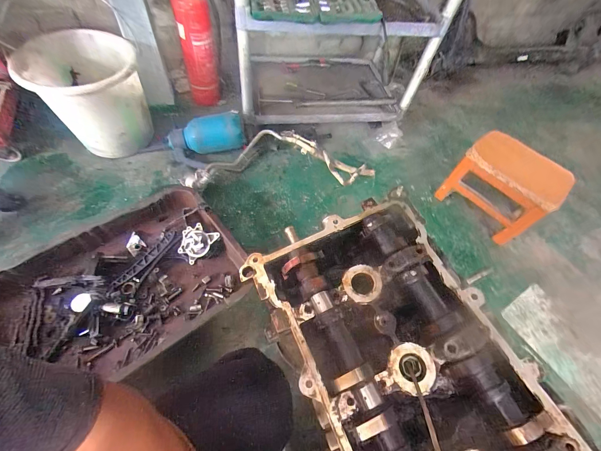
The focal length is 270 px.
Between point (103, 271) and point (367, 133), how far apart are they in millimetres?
1067

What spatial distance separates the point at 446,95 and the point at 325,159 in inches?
36.16

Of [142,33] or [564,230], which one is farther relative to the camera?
[564,230]

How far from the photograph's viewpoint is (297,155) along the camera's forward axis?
1.099 meters

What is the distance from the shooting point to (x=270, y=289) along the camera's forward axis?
0.969ft

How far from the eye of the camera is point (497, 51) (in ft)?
5.031

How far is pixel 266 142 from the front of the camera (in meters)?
1.061

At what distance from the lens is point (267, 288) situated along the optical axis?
0.296 metres

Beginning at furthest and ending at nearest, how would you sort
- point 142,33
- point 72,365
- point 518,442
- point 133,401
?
point 142,33 > point 72,365 > point 133,401 > point 518,442

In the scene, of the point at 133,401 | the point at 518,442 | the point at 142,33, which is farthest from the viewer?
the point at 142,33

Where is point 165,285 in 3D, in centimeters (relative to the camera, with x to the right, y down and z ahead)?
(-38.2, 17.0, 76.5)

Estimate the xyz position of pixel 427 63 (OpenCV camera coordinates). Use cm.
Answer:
(47.2, -60.4, 100.7)

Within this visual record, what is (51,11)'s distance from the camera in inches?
31.91

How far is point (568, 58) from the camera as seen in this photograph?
65.13 inches

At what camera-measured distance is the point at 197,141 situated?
990 millimetres

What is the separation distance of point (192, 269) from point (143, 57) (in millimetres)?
726

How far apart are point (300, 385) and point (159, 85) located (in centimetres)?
114.3

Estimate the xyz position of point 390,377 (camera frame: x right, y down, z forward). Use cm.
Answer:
(8.2, 13.8, 24.5)

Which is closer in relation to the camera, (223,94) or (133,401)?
(133,401)

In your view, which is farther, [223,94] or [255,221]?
[223,94]

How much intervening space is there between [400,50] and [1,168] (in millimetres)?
1803

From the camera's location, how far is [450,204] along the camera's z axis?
3.441ft

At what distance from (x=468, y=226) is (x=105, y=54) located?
4.431 feet
